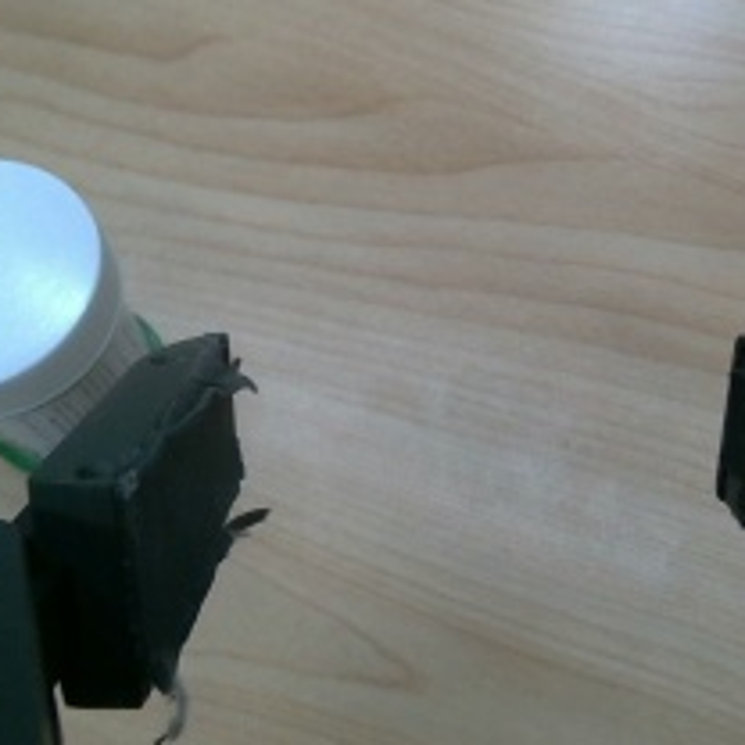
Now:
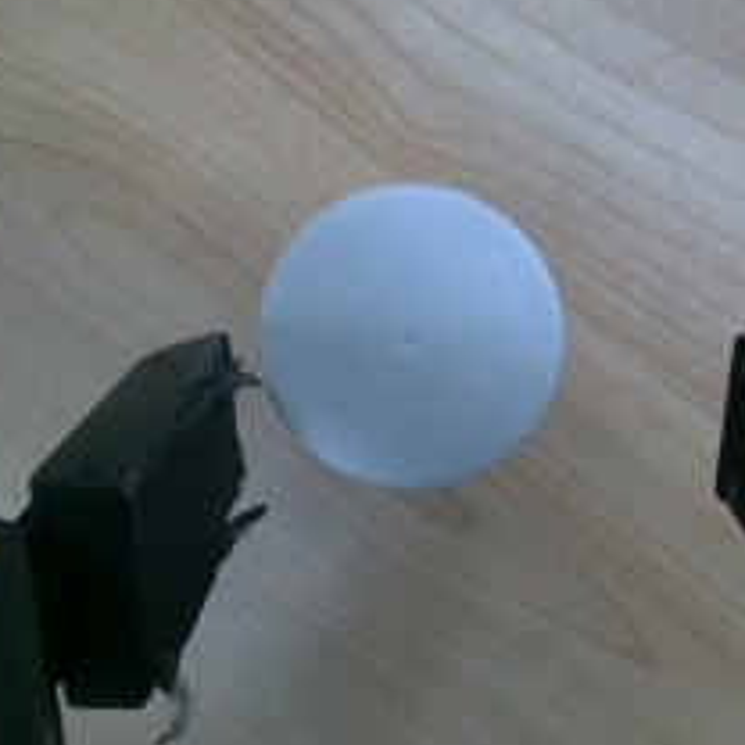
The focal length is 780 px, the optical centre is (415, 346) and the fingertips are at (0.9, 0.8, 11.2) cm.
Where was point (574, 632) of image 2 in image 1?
[327, 678]
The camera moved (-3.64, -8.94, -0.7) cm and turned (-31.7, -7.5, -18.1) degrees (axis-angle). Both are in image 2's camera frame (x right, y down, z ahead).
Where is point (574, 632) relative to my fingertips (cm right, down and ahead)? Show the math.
Same point in image 1: (327, 678)
Lens distortion: small
Without the rotation = (327, 678) rotated by (31.7, 7.5, 18.1) degrees = (407, 208)
Parallax in y = 208 - 632 = -424 px
Pixels from centre = 208 - 346 = -138 px
Depth = (focal length * move down - pixels from centre * move ahead) / parallax = (780 * (-8.94) - (-138) * (-0.7)) / (-424) = (-6973.2 - 96.6) / (-424) = -7069.8 / (-424) = 16.7 cm
Right of the camera = (x - centre x) * depth / focal length = (574 - 415) * 16.7 / 780 = 3.4 cm
Down from the camera = (y - centre y) * depth / focal length = (632 - 346) * 16.7 / 780 = 6.1 cm
From the fingertips = (right, down, depth) - fingertips = (3.4, 6.1, 16.7) - (0.9, 0.8, 11.2) = (2.5, 5.3, 5.5) cm
Between the fingers? no
